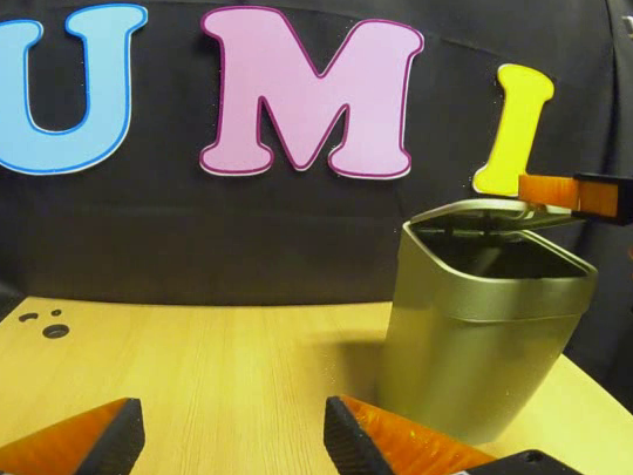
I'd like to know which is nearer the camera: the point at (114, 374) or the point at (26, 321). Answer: The point at (114, 374).
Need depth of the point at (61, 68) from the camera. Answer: 40.9 cm.
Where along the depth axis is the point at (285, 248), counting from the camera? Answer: 65.5 cm.
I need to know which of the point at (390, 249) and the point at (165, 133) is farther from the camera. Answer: The point at (390, 249).
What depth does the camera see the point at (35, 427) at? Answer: 32.1 cm.
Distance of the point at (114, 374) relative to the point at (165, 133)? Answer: 43.1 cm.
